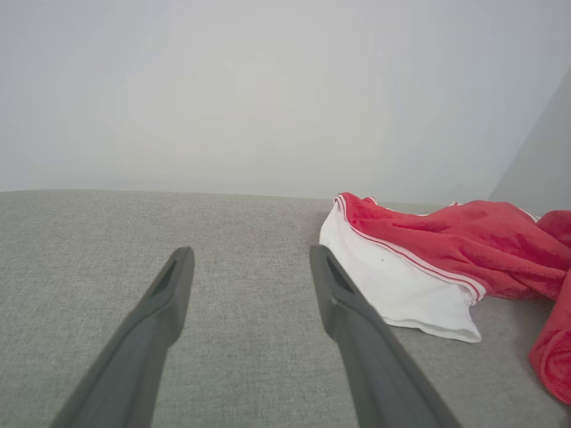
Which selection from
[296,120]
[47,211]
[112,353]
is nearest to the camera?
[112,353]

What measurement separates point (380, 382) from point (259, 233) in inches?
9.55

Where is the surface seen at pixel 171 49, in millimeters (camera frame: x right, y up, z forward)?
(-165, 238, 398)

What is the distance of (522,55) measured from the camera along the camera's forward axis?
21.26 inches

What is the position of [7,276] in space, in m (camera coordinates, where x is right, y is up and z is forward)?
(-0.225, -0.052, 0.210)

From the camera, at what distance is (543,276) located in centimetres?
25.6

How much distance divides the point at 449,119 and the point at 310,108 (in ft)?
0.927

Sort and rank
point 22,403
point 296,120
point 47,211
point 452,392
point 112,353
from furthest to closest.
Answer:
1. point 296,120
2. point 47,211
3. point 452,392
4. point 22,403
5. point 112,353

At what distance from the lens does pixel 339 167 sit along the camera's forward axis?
0.588 metres

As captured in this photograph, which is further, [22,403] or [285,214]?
[285,214]

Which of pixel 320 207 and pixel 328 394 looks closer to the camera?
pixel 328 394

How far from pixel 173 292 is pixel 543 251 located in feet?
1.076

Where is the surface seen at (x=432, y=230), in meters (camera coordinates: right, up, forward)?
(0.157, -0.018, 0.331)

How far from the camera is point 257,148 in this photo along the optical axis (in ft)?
1.711

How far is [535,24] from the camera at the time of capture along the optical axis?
0.510 meters

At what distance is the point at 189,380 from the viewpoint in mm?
173

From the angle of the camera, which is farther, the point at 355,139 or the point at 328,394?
the point at 355,139

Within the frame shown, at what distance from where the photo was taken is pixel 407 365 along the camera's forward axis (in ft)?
0.213

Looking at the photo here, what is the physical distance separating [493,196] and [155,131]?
0.764 metres

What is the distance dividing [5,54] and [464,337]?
61.9 centimetres

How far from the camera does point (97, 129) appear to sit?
0.436 meters

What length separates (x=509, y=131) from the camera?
63.4 cm

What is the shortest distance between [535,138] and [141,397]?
85.2cm
